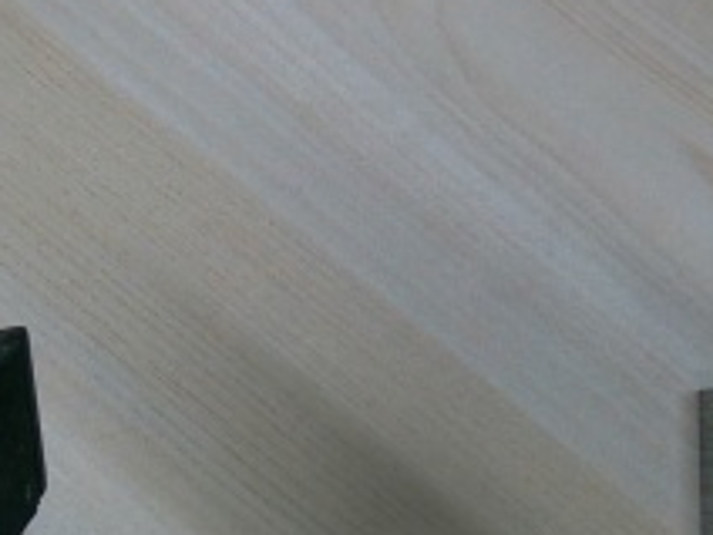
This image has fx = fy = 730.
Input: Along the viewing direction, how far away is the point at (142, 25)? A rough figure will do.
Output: Maybe 16 centimetres.
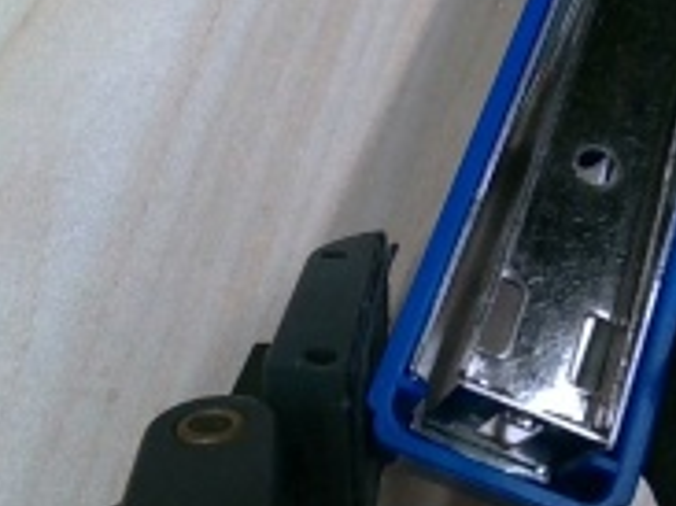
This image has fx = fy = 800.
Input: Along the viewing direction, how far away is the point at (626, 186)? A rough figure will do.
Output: Maybe 8 centimetres.
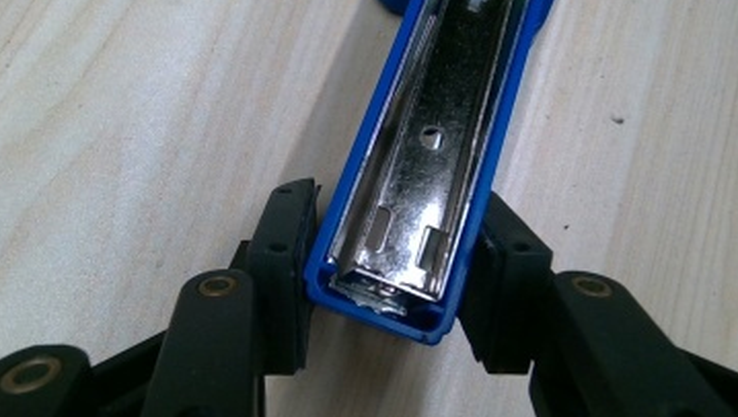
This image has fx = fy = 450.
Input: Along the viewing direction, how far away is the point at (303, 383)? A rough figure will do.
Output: Maybe 11 centimetres.
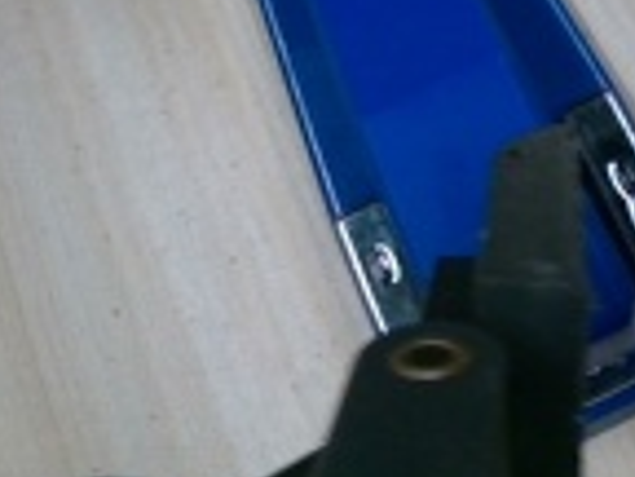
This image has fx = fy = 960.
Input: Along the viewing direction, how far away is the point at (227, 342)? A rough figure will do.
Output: Maybe 19 centimetres.
